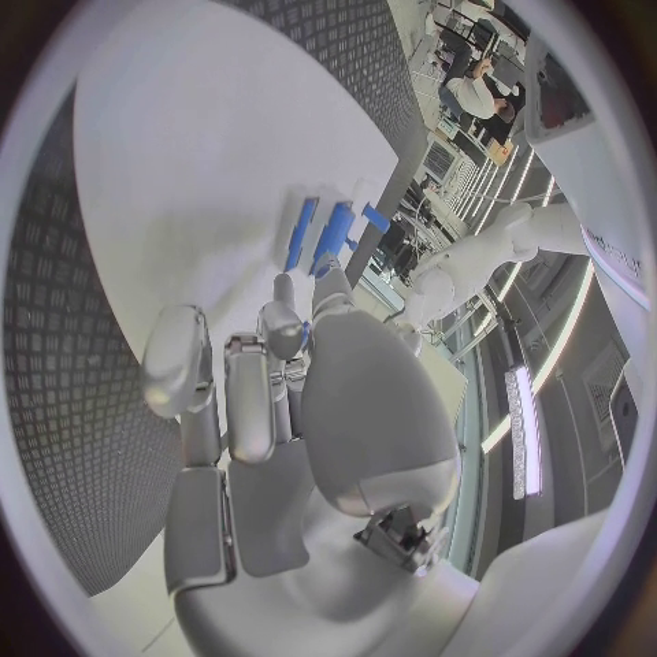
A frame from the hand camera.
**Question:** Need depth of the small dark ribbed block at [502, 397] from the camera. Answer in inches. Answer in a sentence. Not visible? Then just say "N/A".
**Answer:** N/A

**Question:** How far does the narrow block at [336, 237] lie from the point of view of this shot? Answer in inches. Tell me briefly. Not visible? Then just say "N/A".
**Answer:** Depth: 6.1 in.

